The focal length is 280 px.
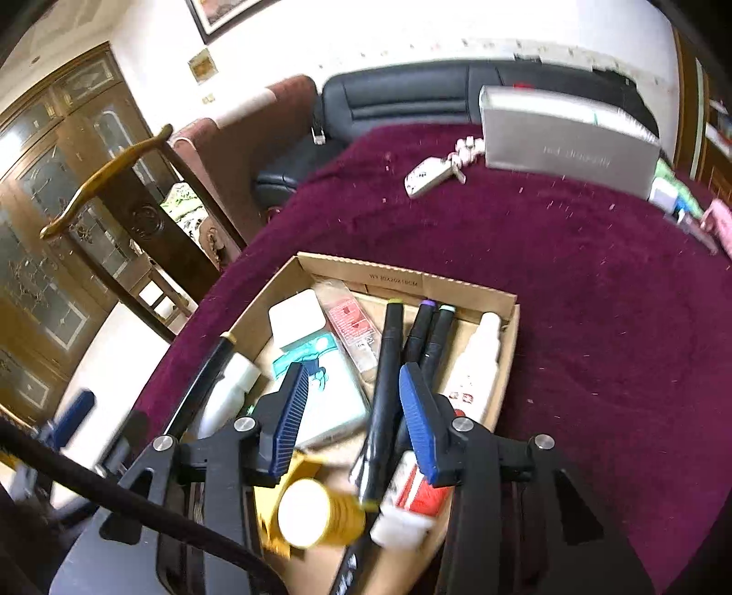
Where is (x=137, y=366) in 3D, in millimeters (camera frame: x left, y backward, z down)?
(1355, -1378, 414)

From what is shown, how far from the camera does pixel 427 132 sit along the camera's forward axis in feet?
1.513

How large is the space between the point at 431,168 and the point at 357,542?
0.399m

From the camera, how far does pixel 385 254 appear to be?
0.282 meters

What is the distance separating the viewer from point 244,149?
1.095 m

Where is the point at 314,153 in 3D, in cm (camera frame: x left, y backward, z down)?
(17.4, -121.0, -70.4)

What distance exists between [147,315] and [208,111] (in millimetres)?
2122

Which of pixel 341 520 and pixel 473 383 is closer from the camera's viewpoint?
pixel 341 520

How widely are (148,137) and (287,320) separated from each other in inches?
126.14

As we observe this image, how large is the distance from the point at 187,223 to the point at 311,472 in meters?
1.749

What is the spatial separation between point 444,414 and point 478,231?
0.784 ft

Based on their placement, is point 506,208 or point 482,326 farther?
point 506,208

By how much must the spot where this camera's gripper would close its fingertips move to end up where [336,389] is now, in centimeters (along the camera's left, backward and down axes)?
(1.1, -4.9, 2.1)

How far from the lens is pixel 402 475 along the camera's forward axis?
4.96 inches

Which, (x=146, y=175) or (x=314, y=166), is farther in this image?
(x=146, y=175)

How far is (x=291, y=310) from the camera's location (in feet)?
0.761

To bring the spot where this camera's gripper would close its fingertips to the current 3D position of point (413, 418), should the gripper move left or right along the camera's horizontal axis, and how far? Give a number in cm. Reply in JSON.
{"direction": "right", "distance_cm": 2.0}

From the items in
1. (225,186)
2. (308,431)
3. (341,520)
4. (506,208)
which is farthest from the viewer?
(225,186)

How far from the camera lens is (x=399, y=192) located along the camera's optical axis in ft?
1.156

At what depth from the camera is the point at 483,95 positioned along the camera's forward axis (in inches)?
13.31

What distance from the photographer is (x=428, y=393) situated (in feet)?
0.303

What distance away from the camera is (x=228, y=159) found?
104.3 cm

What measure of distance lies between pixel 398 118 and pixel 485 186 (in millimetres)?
1100

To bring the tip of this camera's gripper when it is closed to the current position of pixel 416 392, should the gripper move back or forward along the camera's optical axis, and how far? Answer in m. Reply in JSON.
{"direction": "back", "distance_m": 0.036}

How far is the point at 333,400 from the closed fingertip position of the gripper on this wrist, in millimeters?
54

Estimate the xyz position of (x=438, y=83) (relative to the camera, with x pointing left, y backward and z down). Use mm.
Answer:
(-397, -957, -995)

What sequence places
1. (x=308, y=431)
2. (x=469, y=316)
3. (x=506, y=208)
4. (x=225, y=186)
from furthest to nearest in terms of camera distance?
(x=225, y=186), (x=506, y=208), (x=469, y=316), (x=308, y=431)
